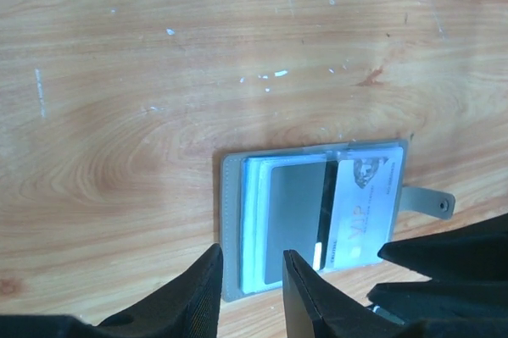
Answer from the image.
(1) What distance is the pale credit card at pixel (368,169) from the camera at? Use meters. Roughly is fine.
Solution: 0.26 m
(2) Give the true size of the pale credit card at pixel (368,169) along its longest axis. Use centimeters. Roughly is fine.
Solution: 9 cm
